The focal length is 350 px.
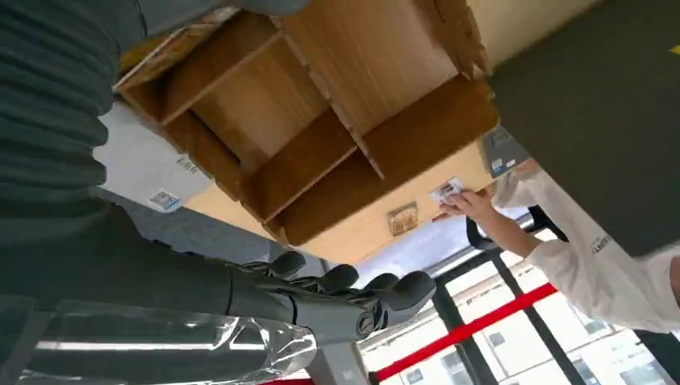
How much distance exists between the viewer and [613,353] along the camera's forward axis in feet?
9.231

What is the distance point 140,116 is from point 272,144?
0.340 ft

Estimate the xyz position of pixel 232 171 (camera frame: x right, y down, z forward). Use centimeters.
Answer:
(-8.7, -1.9, 28.2)

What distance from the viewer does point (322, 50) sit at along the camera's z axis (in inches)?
10.11

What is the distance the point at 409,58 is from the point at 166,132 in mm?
185

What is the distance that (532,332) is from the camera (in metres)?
3.006

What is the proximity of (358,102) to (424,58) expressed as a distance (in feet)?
0.201

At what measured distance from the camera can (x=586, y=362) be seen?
9.323 ft

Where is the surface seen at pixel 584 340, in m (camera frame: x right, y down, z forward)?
(2.063, 1.232, 2.906)

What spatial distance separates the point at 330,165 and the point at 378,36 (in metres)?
0.103

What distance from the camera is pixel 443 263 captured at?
3.266 m

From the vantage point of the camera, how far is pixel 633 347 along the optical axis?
2776 millimetres

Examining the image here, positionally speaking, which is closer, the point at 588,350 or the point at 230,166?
the point at 230,166

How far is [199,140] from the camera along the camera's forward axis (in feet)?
0.849

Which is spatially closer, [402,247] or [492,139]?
[492,139]

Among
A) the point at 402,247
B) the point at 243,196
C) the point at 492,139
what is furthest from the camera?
the point at 402,247

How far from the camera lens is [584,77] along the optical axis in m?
0.324

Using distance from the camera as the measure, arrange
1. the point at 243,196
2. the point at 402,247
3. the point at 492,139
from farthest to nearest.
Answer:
1. the point at 402,247
2. the point at 492,139
3. the point at 243,196

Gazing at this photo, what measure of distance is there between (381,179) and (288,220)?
8.8 cm

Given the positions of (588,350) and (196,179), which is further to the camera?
(588,350)

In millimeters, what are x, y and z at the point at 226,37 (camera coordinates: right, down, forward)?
(-74, -103, 225)

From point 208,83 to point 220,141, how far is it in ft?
0.266

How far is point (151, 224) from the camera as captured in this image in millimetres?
1548
